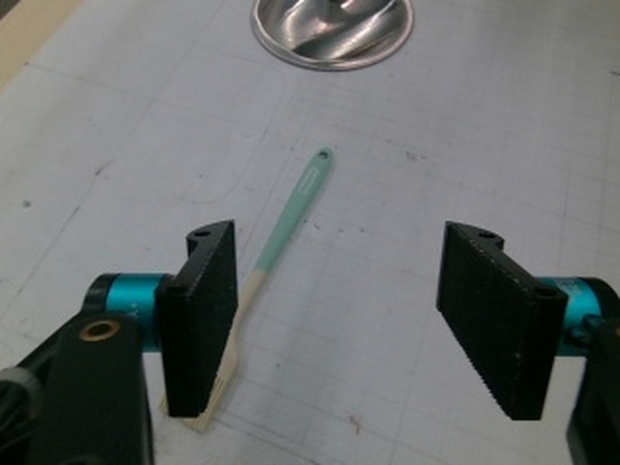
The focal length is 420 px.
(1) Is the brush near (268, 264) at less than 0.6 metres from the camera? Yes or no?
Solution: Yes.
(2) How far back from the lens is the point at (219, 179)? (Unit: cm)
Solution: 30.8
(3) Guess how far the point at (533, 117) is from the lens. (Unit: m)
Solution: 0.334
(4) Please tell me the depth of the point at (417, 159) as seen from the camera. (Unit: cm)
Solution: 31.5
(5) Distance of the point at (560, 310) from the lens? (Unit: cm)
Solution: 7.4
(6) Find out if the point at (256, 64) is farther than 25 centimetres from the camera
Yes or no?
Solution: Yes.
